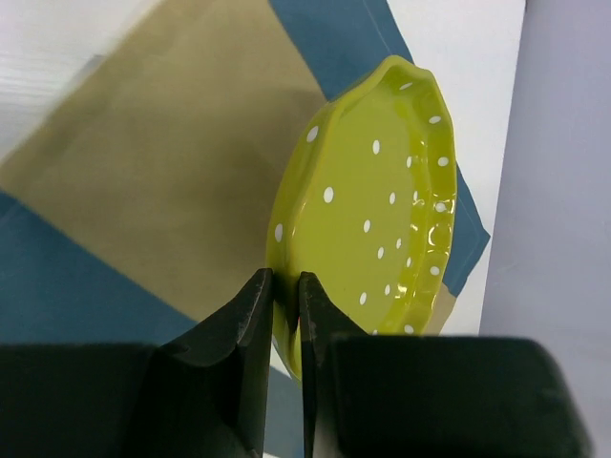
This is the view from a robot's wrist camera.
Can you see whether the plate at (381,211) or the spot at (241,255) is farther from the camera?
The spot at (241,255)

Give me the range from the camera to the spot at (121,302). Measure in cm.
22 centimeters

please estimate depth for the placemat at (143,162)
Measure in cm.
22 centimeters

Depth reading at the spot at (390,321)? Measure in cm.
26 centimeters

Next: the spot at (237,329) or the spot at (113,318), which is closer to the camera?
The spot at (237,329)

Is the distance from the camera to the spot at (42,223) greater than the distance to the spot at (283,142)?
No

